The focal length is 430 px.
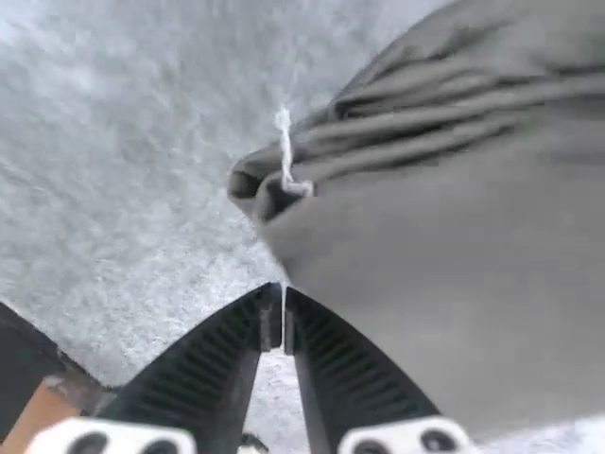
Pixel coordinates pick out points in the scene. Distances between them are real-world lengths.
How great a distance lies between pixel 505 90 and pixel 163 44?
9.6cm

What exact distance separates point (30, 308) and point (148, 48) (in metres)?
0.157

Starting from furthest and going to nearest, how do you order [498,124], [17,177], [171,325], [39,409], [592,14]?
1. [39,409]
2. [171,325]
3. [17,177]
4. [498,124]
5. [592,14]

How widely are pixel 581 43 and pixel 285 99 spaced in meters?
0.079

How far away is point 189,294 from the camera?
0.630 ft

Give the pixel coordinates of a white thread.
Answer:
[283, 142]

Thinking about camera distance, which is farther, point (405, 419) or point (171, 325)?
point (171, 325)

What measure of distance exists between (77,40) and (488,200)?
13.1 centimetres

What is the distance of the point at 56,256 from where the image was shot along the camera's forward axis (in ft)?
0.605

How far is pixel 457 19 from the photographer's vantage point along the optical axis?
0.350ft

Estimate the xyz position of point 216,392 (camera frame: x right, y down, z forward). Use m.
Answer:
(-0.020, 0.034, 0.088)

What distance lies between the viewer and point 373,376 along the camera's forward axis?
9.3cm

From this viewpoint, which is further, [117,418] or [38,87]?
[38,87]

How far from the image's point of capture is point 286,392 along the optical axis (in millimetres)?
237

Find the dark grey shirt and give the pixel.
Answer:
(455, 254)

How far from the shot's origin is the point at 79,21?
11.7 cm

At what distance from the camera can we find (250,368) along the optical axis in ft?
0.359

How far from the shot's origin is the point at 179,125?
0.447ft

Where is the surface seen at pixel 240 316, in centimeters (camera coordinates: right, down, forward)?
(-1.9, 2.4, 11.6)
